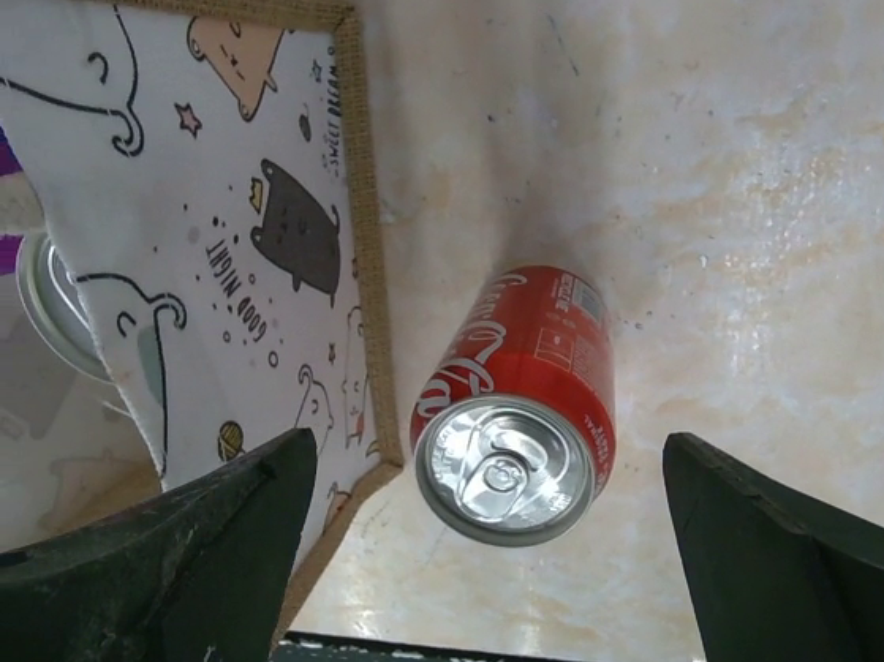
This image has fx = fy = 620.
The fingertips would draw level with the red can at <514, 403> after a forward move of 0.8 inches.
